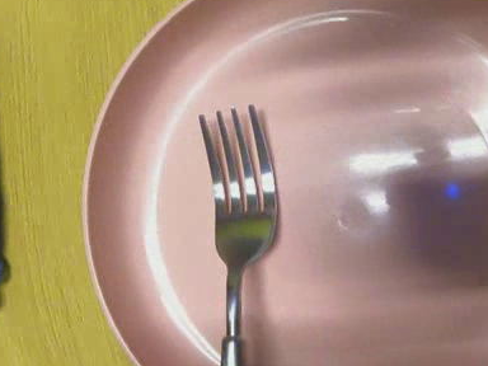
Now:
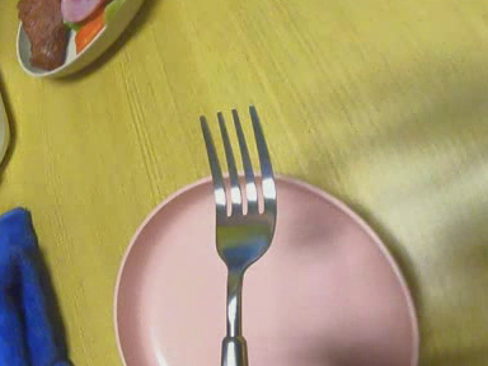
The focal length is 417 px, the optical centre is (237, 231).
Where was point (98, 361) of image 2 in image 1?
[44, 261]
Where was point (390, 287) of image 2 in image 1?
out of view
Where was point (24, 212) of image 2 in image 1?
out of view
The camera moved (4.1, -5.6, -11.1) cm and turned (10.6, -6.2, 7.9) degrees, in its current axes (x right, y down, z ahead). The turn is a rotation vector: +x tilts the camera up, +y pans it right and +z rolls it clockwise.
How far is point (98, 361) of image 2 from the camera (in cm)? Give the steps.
Match in image 1: (44, 261)
Lens distortion: too large to triangulate
Depth by eye ≈ 32.4 cm
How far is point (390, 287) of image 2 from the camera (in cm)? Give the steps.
Match in image 1: out of view, so can't triangulate
Depth by eye ≈ 20.3 cm
